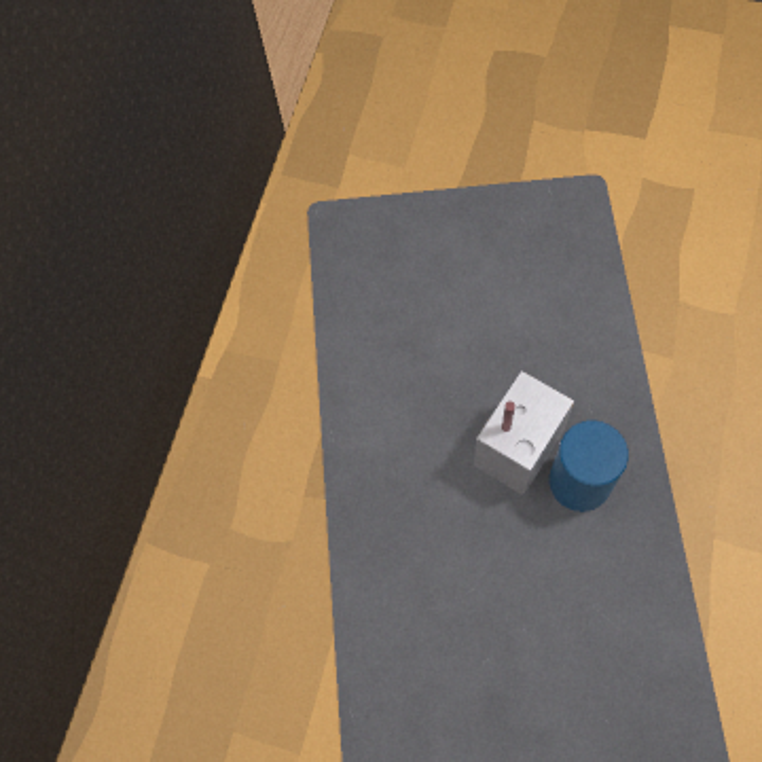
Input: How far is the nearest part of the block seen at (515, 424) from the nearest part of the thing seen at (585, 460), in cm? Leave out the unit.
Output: 0.8
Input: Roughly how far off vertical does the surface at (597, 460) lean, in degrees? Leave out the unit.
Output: 90
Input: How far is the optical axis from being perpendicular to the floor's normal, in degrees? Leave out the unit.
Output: 67
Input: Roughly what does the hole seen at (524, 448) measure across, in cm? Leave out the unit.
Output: 1.5
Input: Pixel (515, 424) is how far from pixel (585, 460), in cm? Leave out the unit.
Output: 6.2
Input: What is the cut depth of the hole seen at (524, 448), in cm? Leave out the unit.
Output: 0.5
